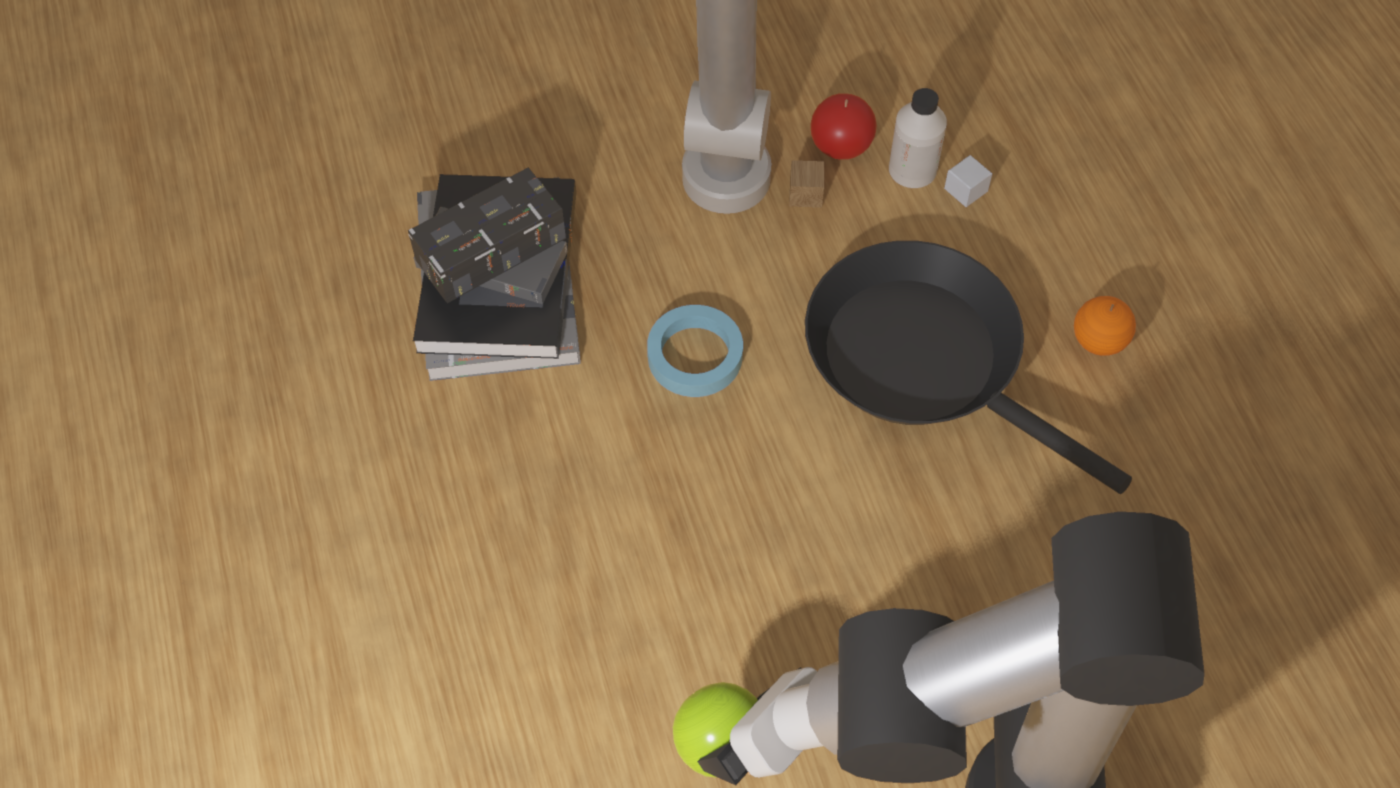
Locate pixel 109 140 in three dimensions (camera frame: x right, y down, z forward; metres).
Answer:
(-0.718, -0.308, 1.951)

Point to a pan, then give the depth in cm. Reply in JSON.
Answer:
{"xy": [928, 342], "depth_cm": 179.5}

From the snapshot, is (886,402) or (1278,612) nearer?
(1278,612)

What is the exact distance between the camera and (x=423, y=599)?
1.641 metres

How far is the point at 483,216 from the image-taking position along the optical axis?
173.0 centimetres

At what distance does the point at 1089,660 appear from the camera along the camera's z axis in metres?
1.082

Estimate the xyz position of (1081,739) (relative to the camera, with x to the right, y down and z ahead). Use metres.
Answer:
(0.301, 0.273, 1.265)

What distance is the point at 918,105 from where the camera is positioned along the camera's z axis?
1812 mm

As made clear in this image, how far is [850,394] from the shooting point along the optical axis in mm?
1761

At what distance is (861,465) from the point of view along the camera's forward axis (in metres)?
1.720

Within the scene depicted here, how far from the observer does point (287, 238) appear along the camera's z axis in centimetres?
187.5

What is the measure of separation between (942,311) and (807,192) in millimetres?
214

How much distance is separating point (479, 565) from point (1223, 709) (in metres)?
0.760

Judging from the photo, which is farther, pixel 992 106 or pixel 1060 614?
pixel 992 106

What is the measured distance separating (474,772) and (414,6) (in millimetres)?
1017

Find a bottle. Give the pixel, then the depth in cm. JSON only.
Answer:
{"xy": [918, 140], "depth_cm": 183.8}

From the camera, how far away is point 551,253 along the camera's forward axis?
177.5 cm

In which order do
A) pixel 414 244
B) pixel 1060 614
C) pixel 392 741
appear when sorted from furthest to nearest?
pixel 414 244 > pixel 392 741 > pixel 1060 614

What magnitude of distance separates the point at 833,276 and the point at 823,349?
0.085 m
